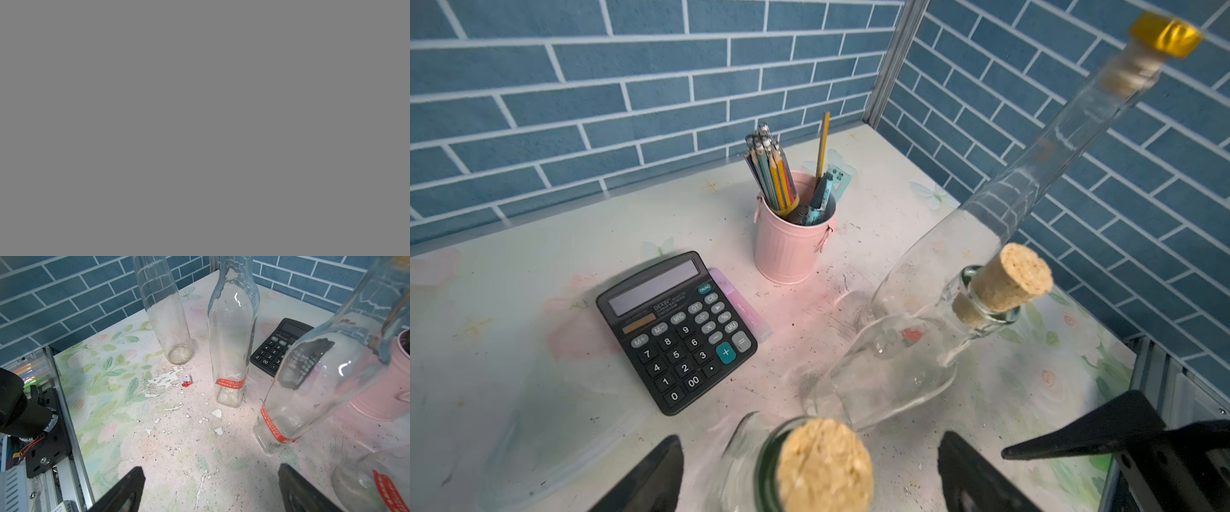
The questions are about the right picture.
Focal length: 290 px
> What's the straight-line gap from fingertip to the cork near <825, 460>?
1.3 in
